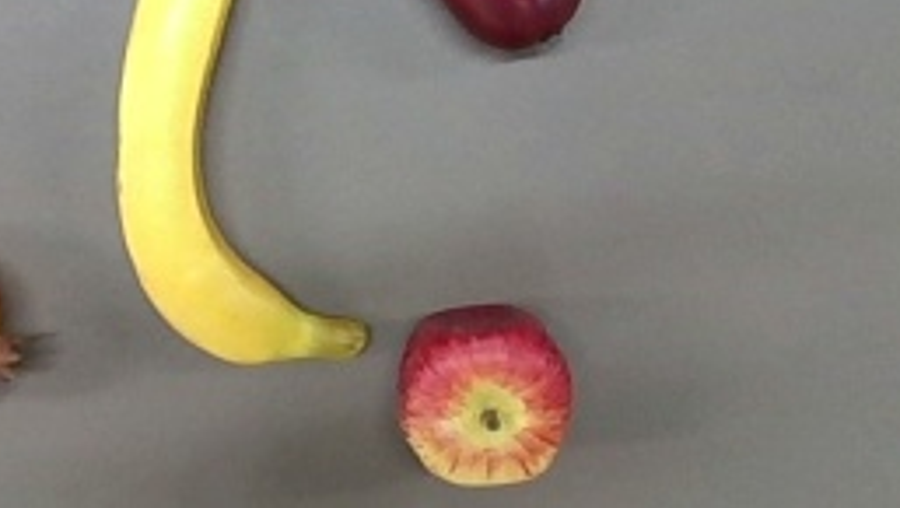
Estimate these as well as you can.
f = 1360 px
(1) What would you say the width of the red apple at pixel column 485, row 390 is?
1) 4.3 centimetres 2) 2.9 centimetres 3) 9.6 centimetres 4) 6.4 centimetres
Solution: 4
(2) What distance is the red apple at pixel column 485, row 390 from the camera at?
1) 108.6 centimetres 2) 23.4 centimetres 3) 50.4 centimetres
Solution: 3
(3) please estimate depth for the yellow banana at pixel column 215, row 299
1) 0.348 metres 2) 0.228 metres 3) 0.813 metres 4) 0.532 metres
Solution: 4
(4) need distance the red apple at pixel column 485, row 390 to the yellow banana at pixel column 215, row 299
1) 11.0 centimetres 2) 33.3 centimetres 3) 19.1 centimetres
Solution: 1
